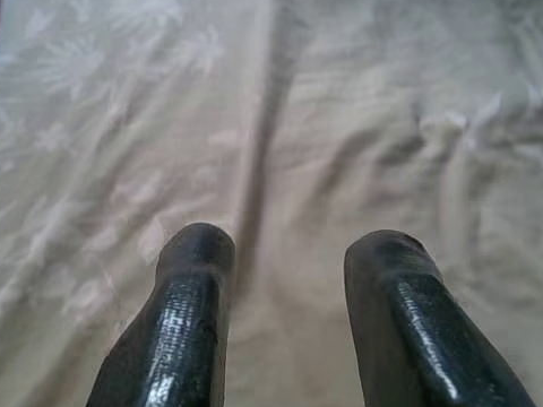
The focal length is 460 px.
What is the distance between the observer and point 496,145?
0.373 meters

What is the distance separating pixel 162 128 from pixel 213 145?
0.163ft

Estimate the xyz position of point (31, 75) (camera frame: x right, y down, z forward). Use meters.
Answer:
(-0.230, -0.122, 0.433)

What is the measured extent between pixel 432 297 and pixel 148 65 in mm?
421

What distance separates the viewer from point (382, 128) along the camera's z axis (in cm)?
38.4

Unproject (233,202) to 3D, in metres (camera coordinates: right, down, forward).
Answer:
(-0.029, 0.000, 0.343)

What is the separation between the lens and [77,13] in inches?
19.20

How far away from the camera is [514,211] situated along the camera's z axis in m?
0.340

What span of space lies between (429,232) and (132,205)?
0.724ft

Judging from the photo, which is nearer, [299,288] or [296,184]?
[299,288]

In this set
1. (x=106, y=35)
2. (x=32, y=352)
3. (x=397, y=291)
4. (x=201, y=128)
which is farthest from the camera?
(x=106, y=35)

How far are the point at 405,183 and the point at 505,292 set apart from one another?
10.3 centimetres

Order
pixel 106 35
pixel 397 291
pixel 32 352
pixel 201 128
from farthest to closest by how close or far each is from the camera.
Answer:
pixel 106 35 → pixel 201 128 → pixel 32 352 → pixel 397 291

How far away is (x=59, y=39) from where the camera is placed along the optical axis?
1.522ft

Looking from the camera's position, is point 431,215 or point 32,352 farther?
point 431,215

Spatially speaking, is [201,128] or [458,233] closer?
[458,233]

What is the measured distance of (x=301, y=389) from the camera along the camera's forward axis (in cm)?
27.1

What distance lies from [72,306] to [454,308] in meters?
0.289

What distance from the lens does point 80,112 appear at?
40.5cm

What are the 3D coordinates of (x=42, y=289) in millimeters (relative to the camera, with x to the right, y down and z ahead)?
(-159, 60, 308)

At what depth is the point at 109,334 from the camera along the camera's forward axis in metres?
0.290

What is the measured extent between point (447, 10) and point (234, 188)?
30.3 cm

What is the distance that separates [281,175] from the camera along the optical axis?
1.177ft
